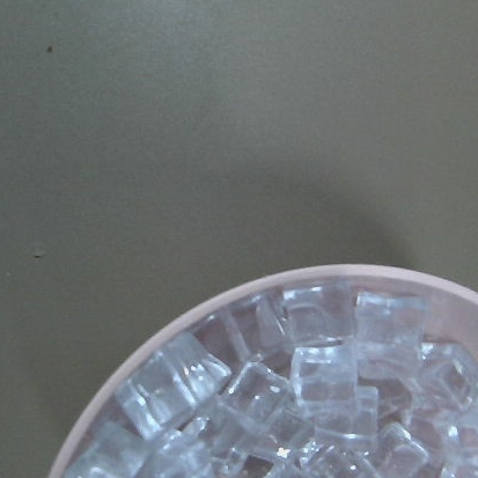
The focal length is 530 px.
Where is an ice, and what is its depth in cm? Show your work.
Pixel: (390, 322)
Edge pixels: (391, 295), (391, 376)
Size in the image = 376 - 295 = 81 px
Actual size ≈ 3.2 cm
Depth = focal length * actual size / size in the image = 530 * 3.2 / 81 = 20.9 cm
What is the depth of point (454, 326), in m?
0.209
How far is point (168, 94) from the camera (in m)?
0.259
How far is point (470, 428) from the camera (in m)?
0.209
